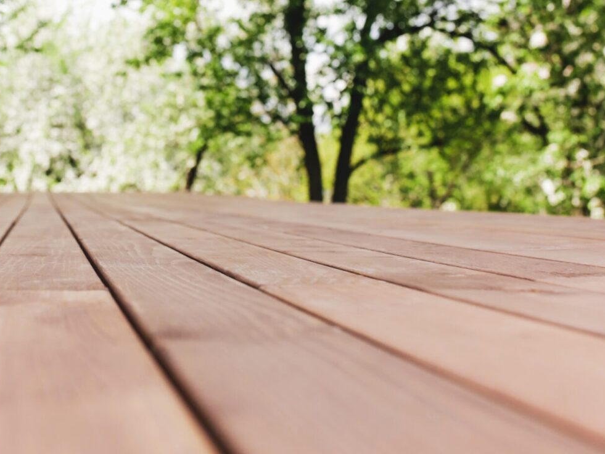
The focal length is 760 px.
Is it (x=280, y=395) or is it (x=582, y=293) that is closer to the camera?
(x=280, y=395)

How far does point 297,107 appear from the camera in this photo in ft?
27.1

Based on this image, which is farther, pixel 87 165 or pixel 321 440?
pixel 87 165

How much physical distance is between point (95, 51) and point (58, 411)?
16.5 metres

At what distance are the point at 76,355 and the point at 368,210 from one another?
9.92ft

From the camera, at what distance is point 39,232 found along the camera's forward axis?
6.31 ft

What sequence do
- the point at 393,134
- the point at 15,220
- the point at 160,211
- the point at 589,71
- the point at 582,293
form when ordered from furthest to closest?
the point at 393,134, the point at 589,71, the point at 160,211, the point at 15,220, the point at 582,293

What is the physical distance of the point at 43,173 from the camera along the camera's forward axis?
15.7 m

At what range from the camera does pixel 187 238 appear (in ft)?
5.84

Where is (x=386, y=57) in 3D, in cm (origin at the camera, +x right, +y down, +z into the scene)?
(80, -164, 758)

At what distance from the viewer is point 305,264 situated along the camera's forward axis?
1261 mm

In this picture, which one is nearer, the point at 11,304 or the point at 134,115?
the point at 11,304

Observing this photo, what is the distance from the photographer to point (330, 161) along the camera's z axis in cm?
1598

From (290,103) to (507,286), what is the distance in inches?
308

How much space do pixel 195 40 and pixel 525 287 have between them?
307 inches

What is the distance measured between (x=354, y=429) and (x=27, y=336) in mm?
341

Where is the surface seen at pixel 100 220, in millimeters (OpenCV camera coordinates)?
(-679, -22, 2503)

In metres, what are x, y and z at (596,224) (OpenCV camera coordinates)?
(0.91, -0.01, 2.54)

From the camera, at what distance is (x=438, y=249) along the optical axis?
5.19ft

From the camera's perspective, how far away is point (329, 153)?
1581 centimetres

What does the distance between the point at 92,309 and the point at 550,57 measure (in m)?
5.71

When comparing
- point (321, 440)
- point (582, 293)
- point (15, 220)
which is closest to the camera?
point (321, 440)

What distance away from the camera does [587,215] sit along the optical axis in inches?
243
